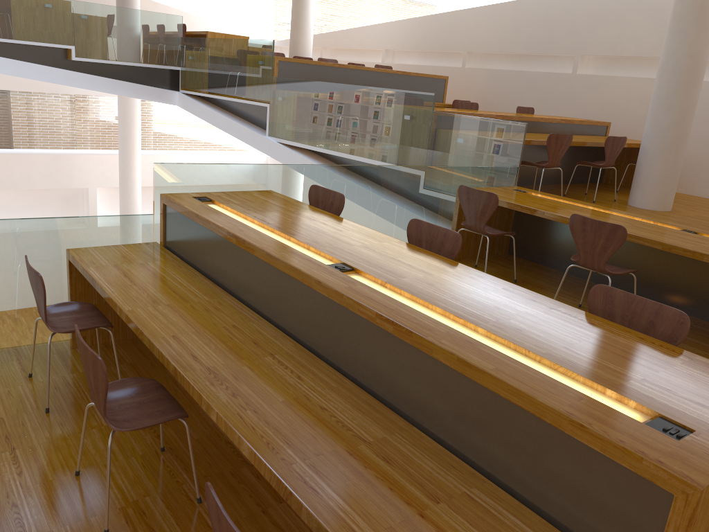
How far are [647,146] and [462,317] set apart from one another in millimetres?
5076

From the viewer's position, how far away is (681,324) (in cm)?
214

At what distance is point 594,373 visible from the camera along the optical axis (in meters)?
1.80

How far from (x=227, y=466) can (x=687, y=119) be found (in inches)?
221

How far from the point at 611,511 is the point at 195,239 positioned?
2498 millimetres

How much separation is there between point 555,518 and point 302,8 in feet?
35.9

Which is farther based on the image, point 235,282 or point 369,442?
point 235,282

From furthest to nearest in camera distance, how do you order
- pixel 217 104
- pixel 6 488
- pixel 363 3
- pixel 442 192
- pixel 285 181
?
pixel 363 3
pixel 217 104
pixel 442 192
pixel 285 181
pixel 6 488

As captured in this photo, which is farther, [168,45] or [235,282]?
[168,45]

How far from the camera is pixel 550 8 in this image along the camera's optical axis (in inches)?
358

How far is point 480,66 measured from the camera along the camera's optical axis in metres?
10.5

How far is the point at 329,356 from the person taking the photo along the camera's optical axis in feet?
7.89

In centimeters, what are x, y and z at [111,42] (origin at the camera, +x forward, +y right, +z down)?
(908, -360, -330)

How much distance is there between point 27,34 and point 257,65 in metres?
3.24

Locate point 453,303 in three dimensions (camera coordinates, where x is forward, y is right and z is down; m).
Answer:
(2.28, 0.37, 0.14)

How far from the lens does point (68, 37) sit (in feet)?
28.6

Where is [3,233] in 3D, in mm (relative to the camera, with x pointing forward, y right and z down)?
(3381, -1935, -177)

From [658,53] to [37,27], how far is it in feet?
27.3

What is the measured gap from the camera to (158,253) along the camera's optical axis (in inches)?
141

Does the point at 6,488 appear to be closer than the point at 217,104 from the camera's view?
Yes

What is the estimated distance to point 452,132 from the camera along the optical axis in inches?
233

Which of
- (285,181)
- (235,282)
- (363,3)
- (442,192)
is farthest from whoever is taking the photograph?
(363,3)

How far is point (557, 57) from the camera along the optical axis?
9.34m
